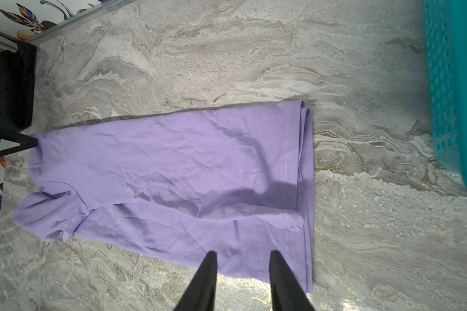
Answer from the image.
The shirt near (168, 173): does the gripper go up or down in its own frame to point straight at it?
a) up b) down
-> b
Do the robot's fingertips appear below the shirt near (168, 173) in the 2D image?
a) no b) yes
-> b
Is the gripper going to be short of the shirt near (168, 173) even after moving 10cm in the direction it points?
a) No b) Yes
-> b
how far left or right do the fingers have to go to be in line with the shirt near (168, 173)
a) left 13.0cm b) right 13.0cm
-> a
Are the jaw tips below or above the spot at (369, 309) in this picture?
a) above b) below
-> a
